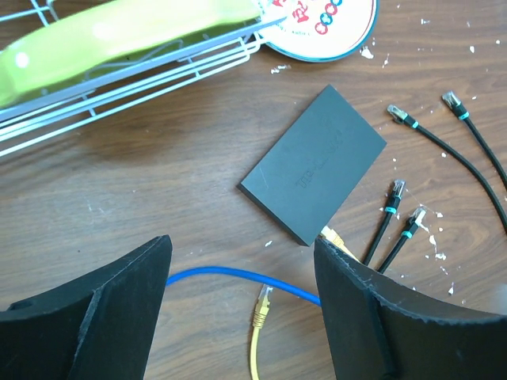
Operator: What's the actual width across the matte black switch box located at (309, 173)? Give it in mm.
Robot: approximately 97 mm
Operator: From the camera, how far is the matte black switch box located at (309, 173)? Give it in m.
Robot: approximately 0.334 m
